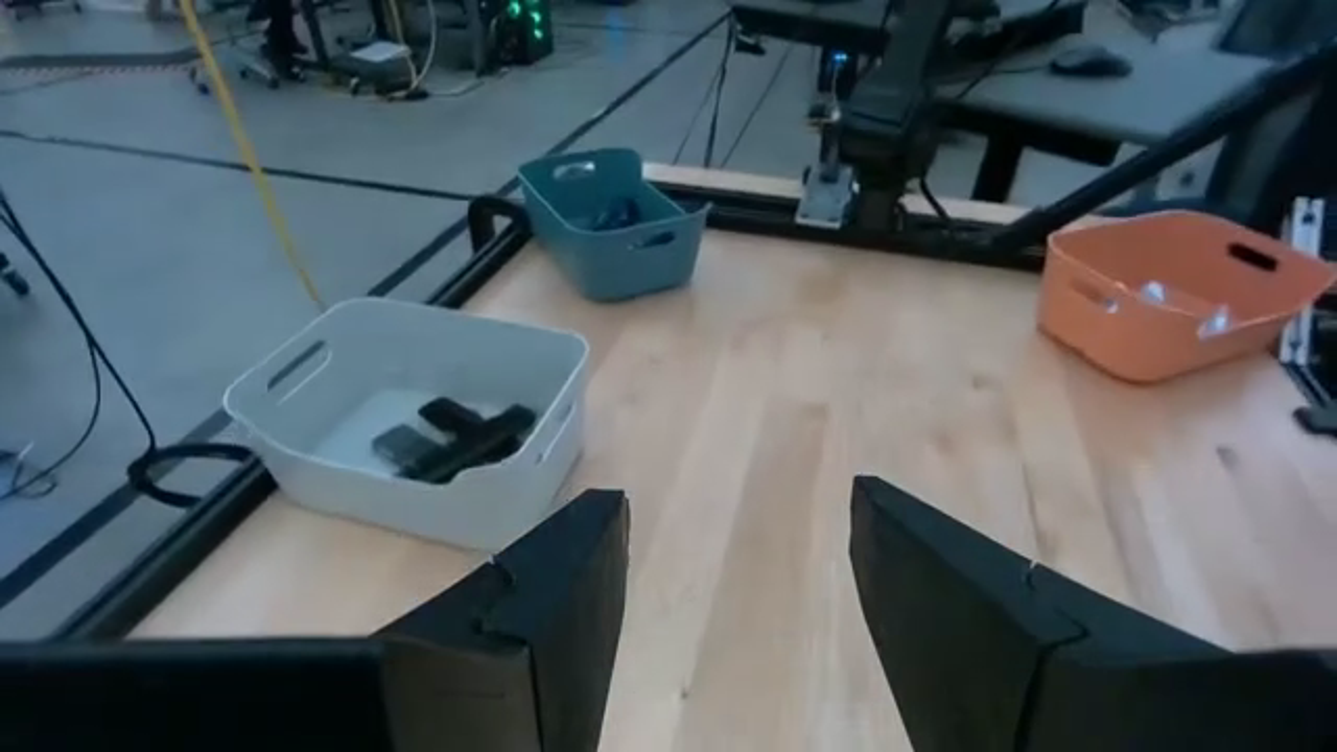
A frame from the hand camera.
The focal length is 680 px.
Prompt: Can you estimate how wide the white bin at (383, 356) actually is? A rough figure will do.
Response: ~8 inches

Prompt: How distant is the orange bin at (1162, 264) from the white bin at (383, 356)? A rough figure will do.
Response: ~28 inches

